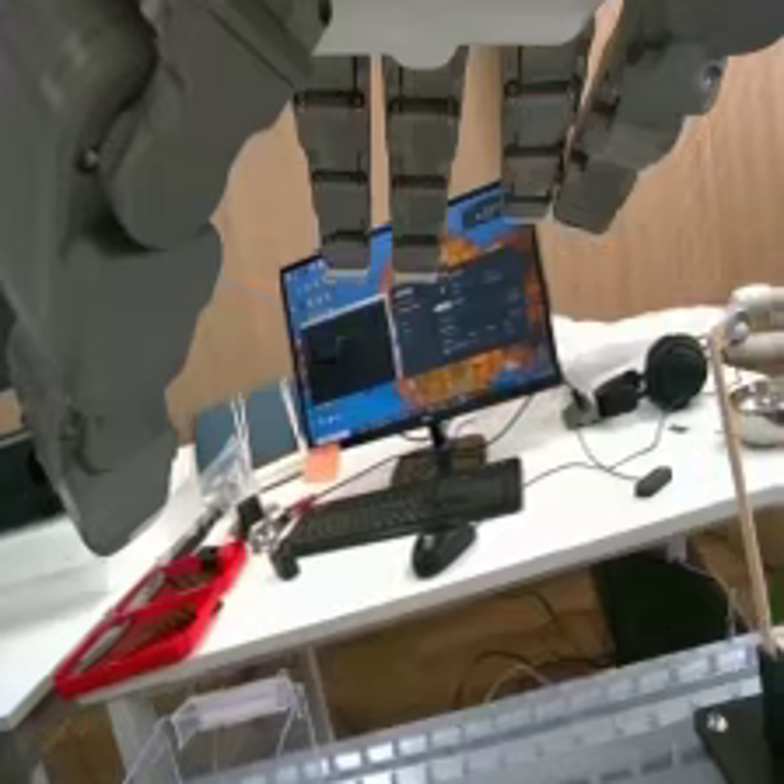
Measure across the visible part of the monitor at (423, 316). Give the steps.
Physical span ≈ 53.7 cm
Edges: (295, 356), (545, 279)
Span in the image = √((545 - 295)² + (356 - 279)²) = 262 px
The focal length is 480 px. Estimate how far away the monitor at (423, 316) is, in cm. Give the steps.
Depth = focal length × physical span / span in the image = 480 × 53.7 / 262 = 98.4 cm
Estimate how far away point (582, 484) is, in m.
0.746
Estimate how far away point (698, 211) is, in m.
2.376
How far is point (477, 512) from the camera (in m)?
0.759
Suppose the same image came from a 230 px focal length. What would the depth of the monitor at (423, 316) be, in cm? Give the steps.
Depth = focal length × physical span / span in the image = 230 × 53.7 / 262 = 47.1 cm
